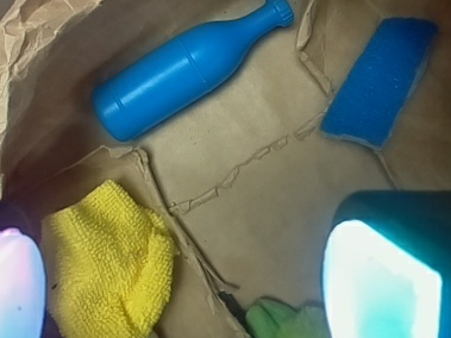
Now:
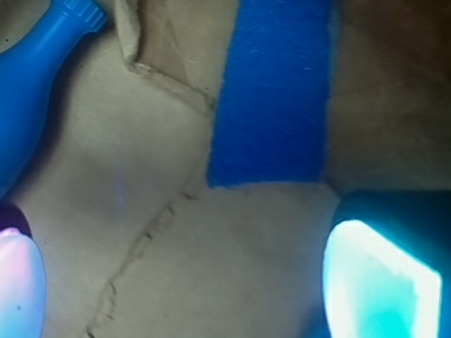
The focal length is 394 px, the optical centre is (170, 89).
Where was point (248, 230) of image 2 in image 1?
[325, 168]
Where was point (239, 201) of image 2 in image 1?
[326, 150]
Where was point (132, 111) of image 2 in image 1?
[283, 77]
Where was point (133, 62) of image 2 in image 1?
[300, 50]
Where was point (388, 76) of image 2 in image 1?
[444, 114]
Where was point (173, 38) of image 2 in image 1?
[323, 45]
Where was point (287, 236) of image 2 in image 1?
[346, 181]
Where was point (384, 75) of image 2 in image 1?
[442, 112]
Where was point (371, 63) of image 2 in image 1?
[436, 102]
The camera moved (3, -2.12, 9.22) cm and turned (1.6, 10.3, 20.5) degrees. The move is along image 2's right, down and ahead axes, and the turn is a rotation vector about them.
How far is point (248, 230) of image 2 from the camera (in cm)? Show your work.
Match in image 1: (325, 168)
Lens distortion: small
Without the rotation = (325, 168) rotated by (-1.6, -10.3, -20.5) degrees = (268, 130)
Disparity in y = 130 − 230 = -100 px
Pixels from centre = 130 − 89 = 41 px
Depth = (focal length × move down − pixels from centre × move ahead) ÷ disparity = (394 × (-2.12) − 41 × 9.22) ÷ (-100) = (-835.28 − 378.02) ÷ (-100) = -1213.3 ÷ (-100) = 12.1 cm
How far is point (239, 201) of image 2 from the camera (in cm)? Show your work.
Match in image 1: (326, 150)
Lens distortion: small
Without the rotation = (326, 150) rotated by (-1.6, -10.3, -20.5) degrees = (263, 114)
Disparity in y = 114 − 201 = -87 px
Pixels from centre = 114 − 89 = 25 px
Depth = (focal length × move down − pixels from centre × move ahead) ÷ disparity = (394 × (-2.12) − 25 × 9.22) ÷ (-87) = (-835.28 − 230.5) ÷ (-87) = -1065.78 ÷ (-87) = 12.3 cm
